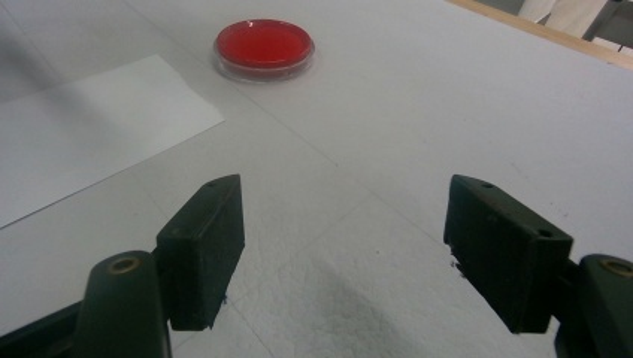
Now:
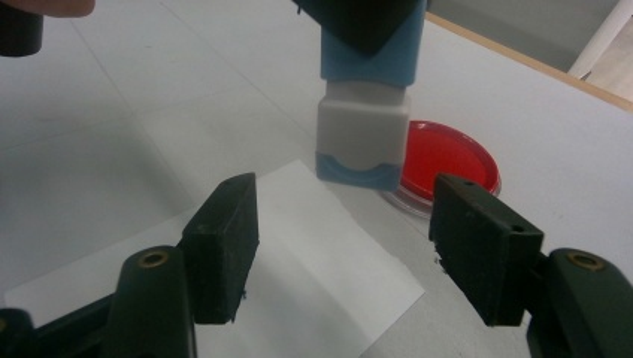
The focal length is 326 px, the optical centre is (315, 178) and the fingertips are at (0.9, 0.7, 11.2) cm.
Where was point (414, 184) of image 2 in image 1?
[238, 58]
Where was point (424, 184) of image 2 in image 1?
[249, 57]
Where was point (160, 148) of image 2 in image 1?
[42, 53]
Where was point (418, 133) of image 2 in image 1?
[249, 30]
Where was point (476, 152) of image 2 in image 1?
[293, 31]
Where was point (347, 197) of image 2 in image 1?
[189, 75]
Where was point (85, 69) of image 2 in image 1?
out of view
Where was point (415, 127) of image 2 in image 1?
[247, 26]
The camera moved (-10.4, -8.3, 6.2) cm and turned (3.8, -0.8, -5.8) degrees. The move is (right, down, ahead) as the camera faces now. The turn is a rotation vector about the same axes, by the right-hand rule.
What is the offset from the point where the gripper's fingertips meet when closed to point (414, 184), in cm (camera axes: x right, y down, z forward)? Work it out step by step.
In image 1: (238, 58)
Lens distortion: small
Without the rotation = (238, 58) rotated by (-3.8, 0.8, 5.8) degrees = (256, 76)
Shift in x = 256 - 414 = -158 px
Pixels from centre = 256 - 315 = -59 px
Depth = (focal length * move right - pixels from centre * move ahead) / shift = (326 * (-10.4) - (-59) * 6.2) / (-158) = (-3390.4 - (-365.8)) / (-158) = -3024.6 / (-158) = 19.1 cm
Right of the camera = (x - centre x) * depth / focal length = (414 - 315) * 19.1 / 326 = 5.8 cm
Down from the camera = (y - centre y) * depth / focal length = (184 - 178) * 19.1 / 326 = 0.4 cm
From the fingertips = (right, down, depth) - fingertips = (5.8, 0.4, 19.1) - (0.9, 0.7, 11.2) = (4.9, -0.3, 7.9) cm
If I closed now, would that point be between the fingertips? no
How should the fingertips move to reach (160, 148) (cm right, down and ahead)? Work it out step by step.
In image 1: (42, 53)
Lens distortion: small
Without the rotation = (42, 53) rotated by (-3.8, 0.8, 5.8) degrees = (69, 53)
Shift in y = 53 - 148 = -95 px
Pixels from centre = 53 - 178 = -125 px
Depth = (focal length * move down - pixels from centre * move ahead) / shift = (326 * (-8.3) - (-125) * 6.2) / (-95) = (-2705.8 - (-775)) / (-95) = -1930.8 / (-95) = 20.3 cm
Right of the camera = (x - centre x) * depth / focal length = (160 - 315) * 20.3 / 326 = -9.7 cm
Down from the camera = (y - centre y) * depth / focal length = (148 - 178) * 20.3 / 326 = -1.9 cm
From the fingertips = (right, down, depth) - fingertips = (-9.7, -1.9, 20.3) - (0.9, 0.7, 11.2) = (-10.6, -2.6, 9.1) cm
If I closed now, would that point be between the fingertips? no
